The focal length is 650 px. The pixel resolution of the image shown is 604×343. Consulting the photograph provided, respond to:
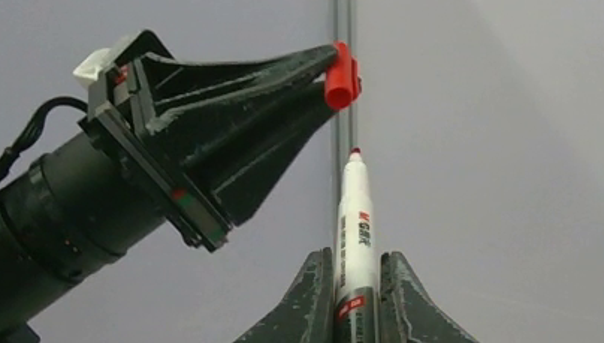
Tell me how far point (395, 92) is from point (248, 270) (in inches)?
13.03

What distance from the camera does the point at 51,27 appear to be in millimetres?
937

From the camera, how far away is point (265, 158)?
280 mm

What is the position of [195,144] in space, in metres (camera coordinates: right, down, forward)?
(-0.042, -0.011, 0.267)

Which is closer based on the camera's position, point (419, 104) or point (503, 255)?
point (503, 255)

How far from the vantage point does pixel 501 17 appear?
2.633 feet

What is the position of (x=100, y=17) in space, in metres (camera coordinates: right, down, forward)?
(-0.276, -0.213, 0.934)

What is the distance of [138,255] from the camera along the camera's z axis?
2.649 ft

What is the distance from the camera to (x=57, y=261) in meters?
0.299

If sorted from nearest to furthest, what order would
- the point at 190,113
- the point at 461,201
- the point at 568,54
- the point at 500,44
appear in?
1. the point at 190,113
2. the point at 568,54
3. the point at 500,44
4. the point at 461,201

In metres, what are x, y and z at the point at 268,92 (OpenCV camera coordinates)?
(-0.013, -0.032, 0.267)

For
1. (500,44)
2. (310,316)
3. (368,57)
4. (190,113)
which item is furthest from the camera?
(368,57)

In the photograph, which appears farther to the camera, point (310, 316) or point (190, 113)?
point (190, 113)

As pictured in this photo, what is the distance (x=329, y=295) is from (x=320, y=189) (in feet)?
2.903

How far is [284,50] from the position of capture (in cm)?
93.4

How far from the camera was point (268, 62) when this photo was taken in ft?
0.964

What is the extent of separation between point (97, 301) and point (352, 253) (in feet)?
2.293

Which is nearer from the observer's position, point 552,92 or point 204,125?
point 204,125

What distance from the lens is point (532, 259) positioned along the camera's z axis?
2.623ft

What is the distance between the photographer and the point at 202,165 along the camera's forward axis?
27.3cm

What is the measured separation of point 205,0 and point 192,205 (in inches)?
27.79

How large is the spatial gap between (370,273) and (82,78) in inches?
10.35

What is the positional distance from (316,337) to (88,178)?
0.218 m
